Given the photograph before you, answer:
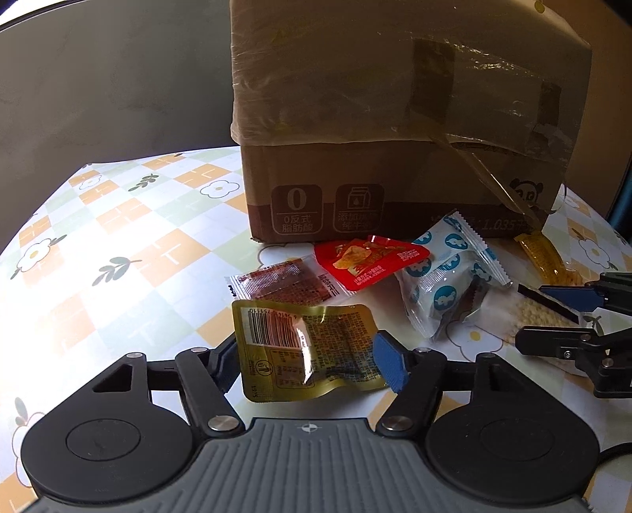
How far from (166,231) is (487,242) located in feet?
0.98

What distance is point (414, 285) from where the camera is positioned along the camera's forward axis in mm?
171

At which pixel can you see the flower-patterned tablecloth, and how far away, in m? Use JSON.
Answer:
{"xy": [119, 253], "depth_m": 0.226}

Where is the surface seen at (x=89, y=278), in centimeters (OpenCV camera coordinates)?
(-18.9, 1.1, 20.0)

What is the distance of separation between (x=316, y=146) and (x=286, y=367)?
0.13 metres

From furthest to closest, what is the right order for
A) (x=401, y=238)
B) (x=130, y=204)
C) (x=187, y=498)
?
(x=130, y=204)
(x=401, y=238)
(x=187, y=498)

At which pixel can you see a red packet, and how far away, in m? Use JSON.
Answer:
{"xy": [367, 261], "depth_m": 0.176}

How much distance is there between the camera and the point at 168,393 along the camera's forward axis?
13.2 cm

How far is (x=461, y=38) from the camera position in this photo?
0.403 ft

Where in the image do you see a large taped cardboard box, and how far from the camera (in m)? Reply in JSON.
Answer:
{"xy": [395, 130], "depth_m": 0.168}

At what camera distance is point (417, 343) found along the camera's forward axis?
0.17m

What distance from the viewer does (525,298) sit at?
161mm

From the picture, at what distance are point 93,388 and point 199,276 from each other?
0.474 feet

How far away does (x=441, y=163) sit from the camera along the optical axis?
0.19 m

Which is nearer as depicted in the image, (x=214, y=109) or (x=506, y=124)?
(x=506, y=124)

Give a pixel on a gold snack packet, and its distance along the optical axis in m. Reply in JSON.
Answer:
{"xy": [308, 347], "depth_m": 0.139}

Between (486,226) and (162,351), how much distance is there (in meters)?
0.27

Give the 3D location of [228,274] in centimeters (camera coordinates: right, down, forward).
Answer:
(-5.9, 0.6, 20.8)

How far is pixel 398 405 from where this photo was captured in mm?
68

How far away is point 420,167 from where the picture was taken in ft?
0.62
